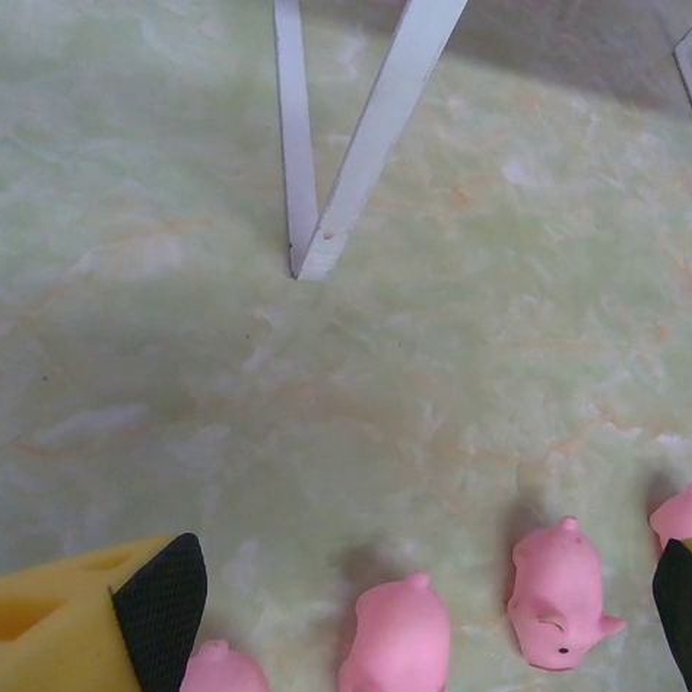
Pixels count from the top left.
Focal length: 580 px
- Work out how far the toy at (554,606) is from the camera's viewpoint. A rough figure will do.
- Approximately 19 cm.
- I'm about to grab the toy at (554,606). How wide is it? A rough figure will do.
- Approximately 3 cm.
